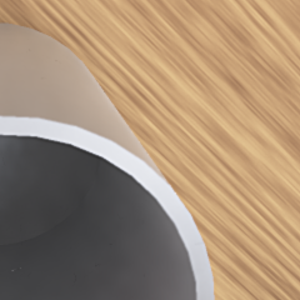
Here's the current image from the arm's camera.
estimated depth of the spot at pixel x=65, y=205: 242mm
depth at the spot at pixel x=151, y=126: 244mm
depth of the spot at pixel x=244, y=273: 266mm
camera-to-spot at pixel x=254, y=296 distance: 269mm
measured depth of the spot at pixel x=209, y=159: 252mm
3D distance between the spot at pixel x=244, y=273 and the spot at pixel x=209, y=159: 42mm
